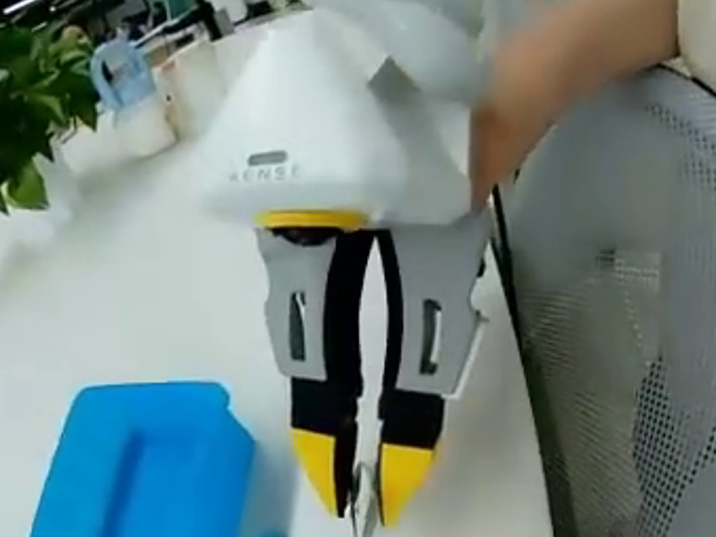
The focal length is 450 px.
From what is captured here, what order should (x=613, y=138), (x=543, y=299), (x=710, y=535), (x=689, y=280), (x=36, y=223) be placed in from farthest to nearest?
(x=36, y=223) → (x=543, y=299) → (x=613, y=138) → (x=689, y=280) → (x=710, y=535)

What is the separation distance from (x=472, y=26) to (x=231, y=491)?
229mm

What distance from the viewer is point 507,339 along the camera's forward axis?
25.5 cm

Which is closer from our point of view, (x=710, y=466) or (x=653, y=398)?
(x=710, y=466)

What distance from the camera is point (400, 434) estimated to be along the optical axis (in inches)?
6.22

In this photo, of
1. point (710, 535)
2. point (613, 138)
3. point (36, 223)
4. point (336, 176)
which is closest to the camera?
point (336, 176)

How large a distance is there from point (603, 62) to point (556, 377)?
0.580 ft

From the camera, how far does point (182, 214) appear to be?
0.474m

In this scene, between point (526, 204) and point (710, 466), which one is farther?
point (526, 204)

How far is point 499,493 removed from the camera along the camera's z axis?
0.622 feet

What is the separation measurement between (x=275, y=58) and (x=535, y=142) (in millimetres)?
119

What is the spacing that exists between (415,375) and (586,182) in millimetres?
174

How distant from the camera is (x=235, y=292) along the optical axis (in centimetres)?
34.9

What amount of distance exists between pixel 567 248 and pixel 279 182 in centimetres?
22.0

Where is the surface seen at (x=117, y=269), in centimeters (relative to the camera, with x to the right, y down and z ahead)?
(-26.2, -0.9, 43.6)

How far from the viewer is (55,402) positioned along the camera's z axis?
0.317 meters

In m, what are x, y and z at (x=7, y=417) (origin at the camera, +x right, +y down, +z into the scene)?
(-0.354, 0.127, 0.324)

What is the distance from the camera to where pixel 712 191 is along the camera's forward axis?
0.510 feet

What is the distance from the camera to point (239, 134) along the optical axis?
97 mm

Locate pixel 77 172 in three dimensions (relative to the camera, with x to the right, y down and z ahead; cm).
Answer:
(-57.9, -23.0, 78.6)

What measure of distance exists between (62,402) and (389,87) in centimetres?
37.7

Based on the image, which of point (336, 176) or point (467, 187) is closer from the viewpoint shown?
point (336, 176)

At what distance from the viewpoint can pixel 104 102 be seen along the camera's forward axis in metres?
0.570
